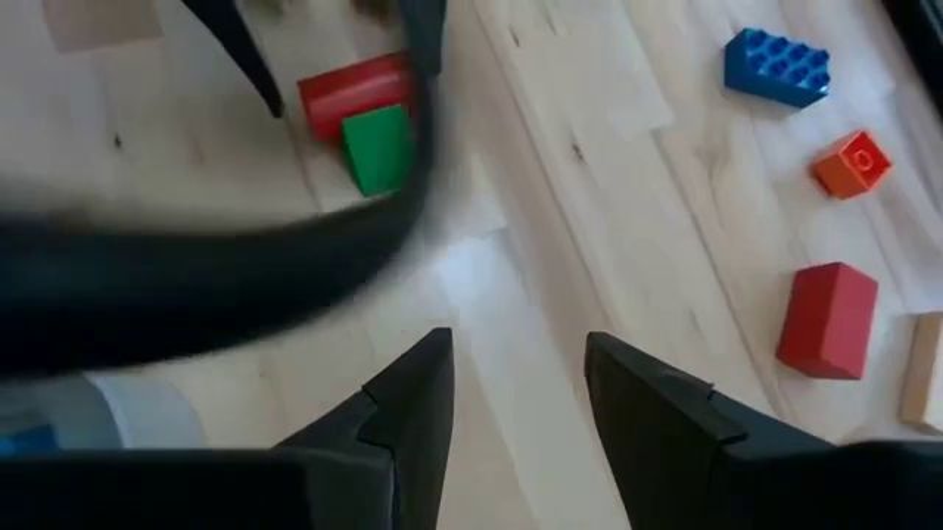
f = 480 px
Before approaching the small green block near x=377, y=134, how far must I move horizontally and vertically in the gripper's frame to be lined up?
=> left by 2.4 inches, then up by 1.4 inches
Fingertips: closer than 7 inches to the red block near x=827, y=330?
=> no
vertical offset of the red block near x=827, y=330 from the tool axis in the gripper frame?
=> down by 2.7 inches
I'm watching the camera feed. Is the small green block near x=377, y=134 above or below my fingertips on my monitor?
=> above
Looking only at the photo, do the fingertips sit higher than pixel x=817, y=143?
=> no
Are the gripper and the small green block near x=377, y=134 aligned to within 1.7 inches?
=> no
